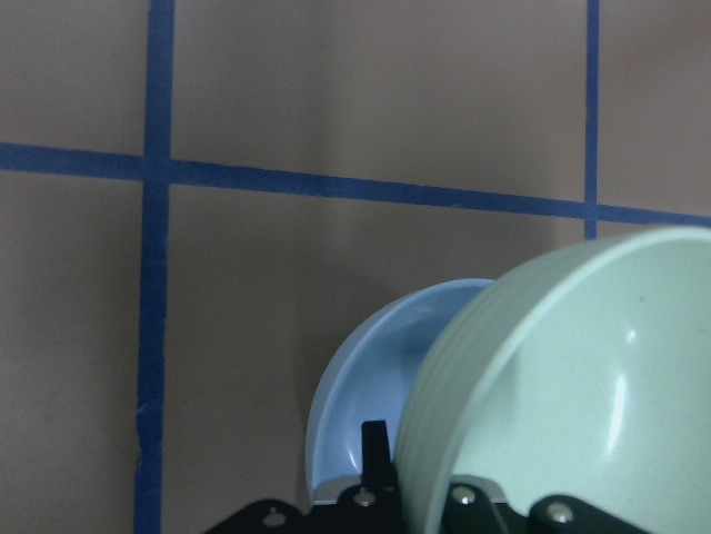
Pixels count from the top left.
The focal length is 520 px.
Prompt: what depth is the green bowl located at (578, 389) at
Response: 162 mm

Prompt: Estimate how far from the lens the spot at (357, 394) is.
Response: 224 mm

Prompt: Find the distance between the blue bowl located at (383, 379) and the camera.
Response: 234 mm

